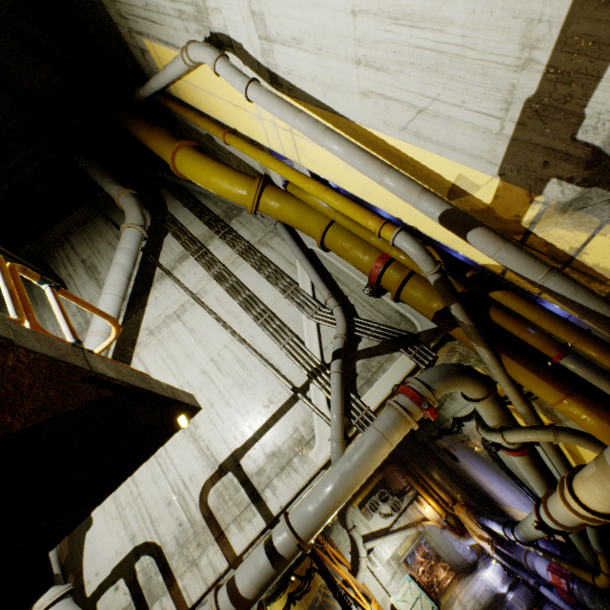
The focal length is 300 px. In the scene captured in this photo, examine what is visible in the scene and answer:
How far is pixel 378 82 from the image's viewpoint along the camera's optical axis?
337 cm

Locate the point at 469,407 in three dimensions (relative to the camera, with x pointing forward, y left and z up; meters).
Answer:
(8.29, -4.47, -2.78)

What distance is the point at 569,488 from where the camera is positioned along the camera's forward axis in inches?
165

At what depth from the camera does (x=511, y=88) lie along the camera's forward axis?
8.14ft

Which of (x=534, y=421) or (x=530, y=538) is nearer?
(x=534, y=421)

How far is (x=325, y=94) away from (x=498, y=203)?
2.63 metres

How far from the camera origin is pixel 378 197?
189 inches

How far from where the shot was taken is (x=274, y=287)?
7.42 m

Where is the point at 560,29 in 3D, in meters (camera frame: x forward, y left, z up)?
(2.04, -1.71, 1.85)

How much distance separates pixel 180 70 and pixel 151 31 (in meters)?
2.58

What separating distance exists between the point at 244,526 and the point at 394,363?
3.96 meters

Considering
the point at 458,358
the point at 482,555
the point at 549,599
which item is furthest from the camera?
the point at 482,555

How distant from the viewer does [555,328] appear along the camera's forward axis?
4.03 m

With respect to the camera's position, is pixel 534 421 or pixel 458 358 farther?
pixel 458 358

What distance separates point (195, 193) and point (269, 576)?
391 inches

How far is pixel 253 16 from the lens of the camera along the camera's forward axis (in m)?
4.11

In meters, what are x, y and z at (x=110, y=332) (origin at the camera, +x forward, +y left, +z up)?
(6.67, 4.26, -0.59)

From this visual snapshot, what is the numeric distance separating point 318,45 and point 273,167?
2.53m

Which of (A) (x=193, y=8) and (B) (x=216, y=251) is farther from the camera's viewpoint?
(B) (x=216, y=251)

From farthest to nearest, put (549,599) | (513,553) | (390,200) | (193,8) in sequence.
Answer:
(513,553) → (549,599) → (193,8) → (390,200)

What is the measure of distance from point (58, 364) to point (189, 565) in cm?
534

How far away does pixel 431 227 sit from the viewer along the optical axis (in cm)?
438

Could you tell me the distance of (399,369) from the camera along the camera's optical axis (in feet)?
19.4
